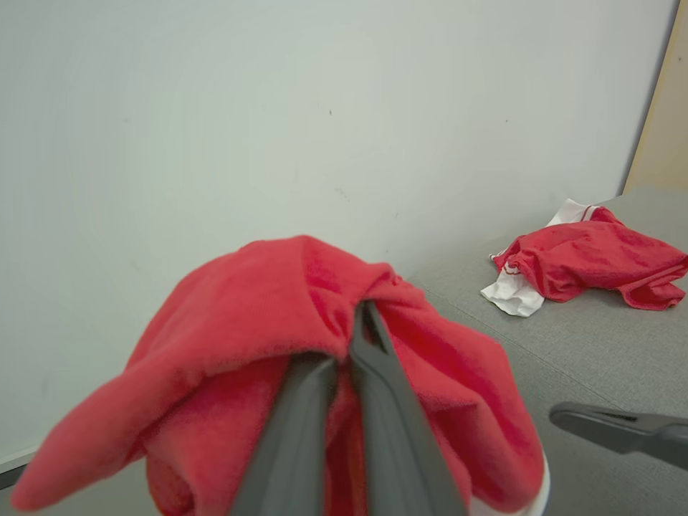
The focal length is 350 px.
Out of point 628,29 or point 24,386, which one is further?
point 628,29

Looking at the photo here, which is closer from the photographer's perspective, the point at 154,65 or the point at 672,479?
the point at 672,479

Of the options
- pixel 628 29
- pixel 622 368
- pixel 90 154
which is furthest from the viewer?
pixel 628 29

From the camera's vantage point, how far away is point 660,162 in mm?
1246

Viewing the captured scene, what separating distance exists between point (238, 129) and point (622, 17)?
1.244 metres

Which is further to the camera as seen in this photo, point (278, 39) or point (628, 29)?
point (628, 29)

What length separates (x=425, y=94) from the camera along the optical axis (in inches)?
31.72

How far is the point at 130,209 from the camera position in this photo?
57.3cm

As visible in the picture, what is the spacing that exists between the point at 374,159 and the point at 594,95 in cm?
89.2

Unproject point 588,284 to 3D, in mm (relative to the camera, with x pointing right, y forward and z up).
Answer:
(359, 512, -40)

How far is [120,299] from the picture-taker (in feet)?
2.004

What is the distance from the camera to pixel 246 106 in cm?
61.8

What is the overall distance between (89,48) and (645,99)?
179.9 centimetres

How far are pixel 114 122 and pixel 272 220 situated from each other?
312 mm

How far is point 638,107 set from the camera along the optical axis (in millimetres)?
1346

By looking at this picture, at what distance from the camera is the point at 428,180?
2.993 ft

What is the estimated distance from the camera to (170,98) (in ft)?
1.809

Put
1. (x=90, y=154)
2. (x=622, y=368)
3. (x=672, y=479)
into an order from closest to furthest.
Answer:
1. (x=672, y=479)
2. (x=622, y=368)
3. (x=90, y=154)

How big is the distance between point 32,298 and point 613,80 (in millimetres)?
1687

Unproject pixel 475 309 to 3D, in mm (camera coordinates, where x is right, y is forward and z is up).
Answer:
(208, 551, -81)

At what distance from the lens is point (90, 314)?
59.2 cm

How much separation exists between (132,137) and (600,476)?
2.574 feet

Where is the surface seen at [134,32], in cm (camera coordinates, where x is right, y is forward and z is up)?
(-30.4, 49.8, 32.8)
